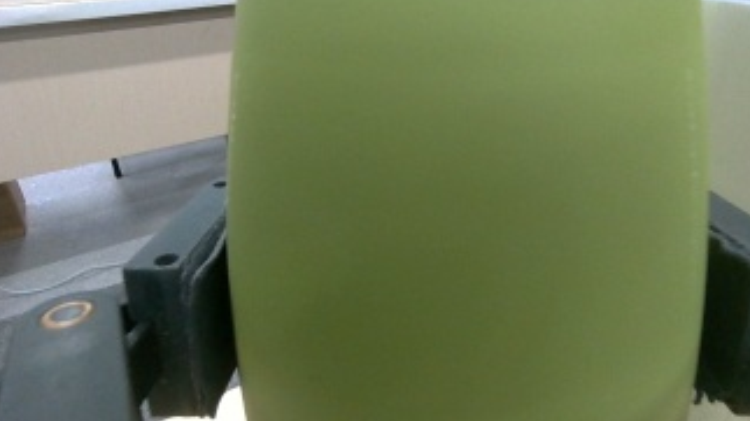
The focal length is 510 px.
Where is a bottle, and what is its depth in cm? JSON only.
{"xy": [469, 161], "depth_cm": 5.7}
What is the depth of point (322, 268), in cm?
6.2
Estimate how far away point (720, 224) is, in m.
0.078
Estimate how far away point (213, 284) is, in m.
0.074
